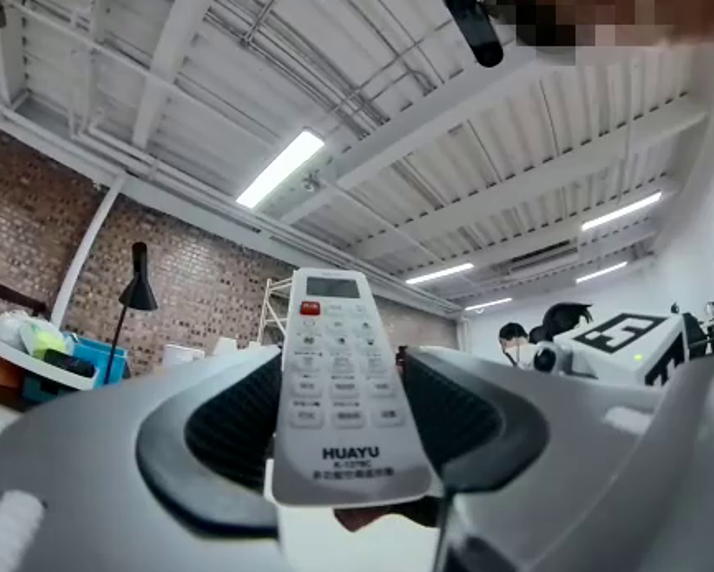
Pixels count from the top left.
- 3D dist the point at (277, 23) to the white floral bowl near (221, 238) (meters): White floral bowl not visible.
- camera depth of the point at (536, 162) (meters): 2.36
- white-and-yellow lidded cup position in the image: Not found.
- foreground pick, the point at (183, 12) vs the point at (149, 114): point at (183, 12)
